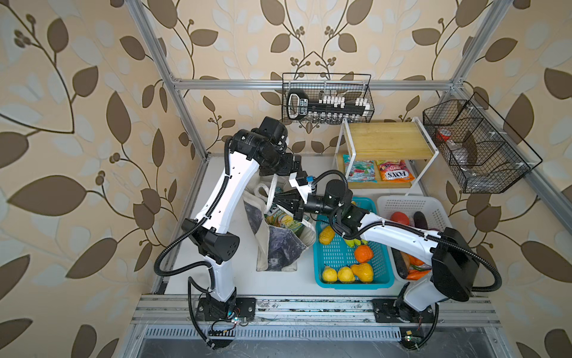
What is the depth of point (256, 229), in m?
0.795
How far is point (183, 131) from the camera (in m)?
1.083
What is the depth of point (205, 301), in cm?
76.5
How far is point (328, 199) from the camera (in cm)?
58.5
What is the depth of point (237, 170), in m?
0.488
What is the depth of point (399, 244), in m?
0.508
